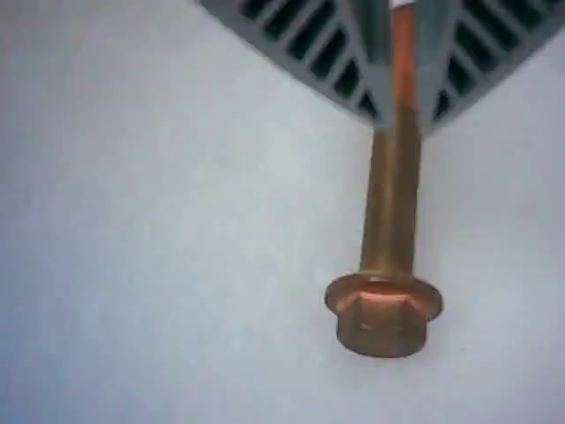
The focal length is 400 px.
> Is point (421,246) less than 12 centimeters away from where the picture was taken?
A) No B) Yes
A
